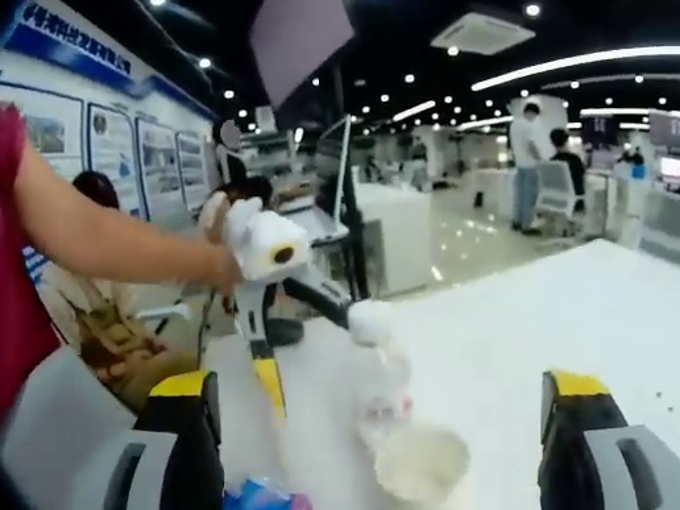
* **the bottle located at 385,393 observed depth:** 20.7 cm.
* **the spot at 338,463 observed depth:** 24.0 cm.
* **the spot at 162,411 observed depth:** 7.2 cm.
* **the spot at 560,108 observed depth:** 359.7 cm.
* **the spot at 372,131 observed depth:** 464.1 cm.
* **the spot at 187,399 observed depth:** 8.0 cm.
